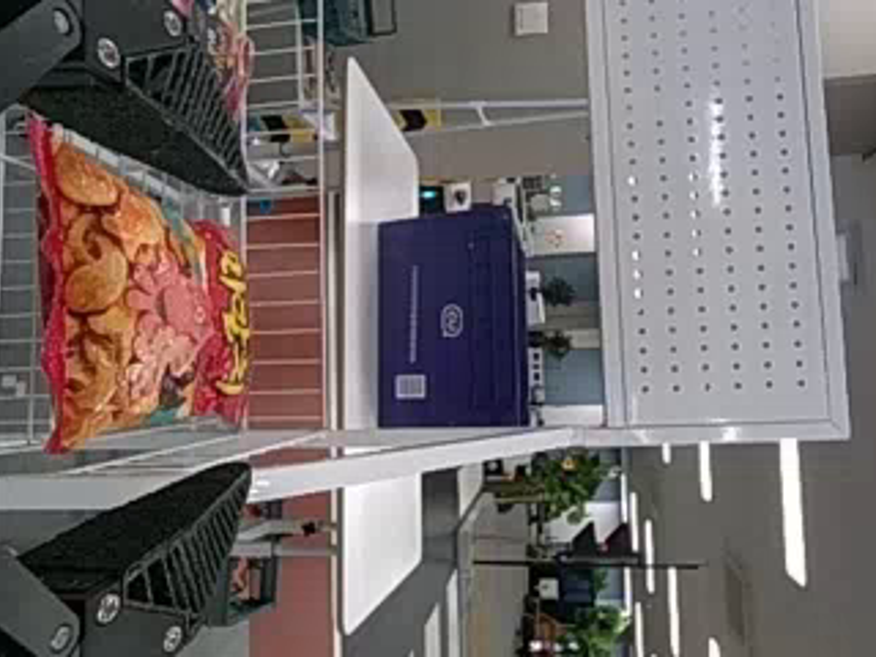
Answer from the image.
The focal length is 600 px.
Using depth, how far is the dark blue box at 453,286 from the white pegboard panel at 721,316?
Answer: I get 915 mm.
